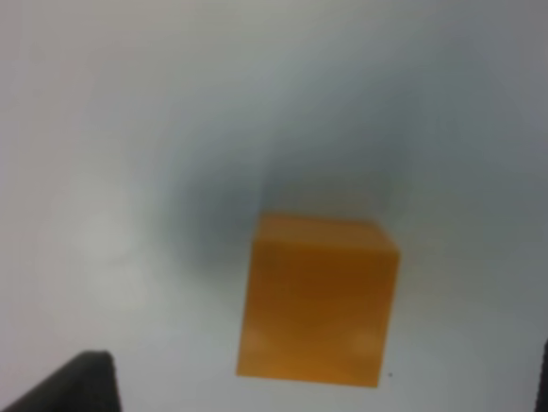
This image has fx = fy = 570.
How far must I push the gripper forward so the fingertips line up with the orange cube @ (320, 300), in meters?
0.04
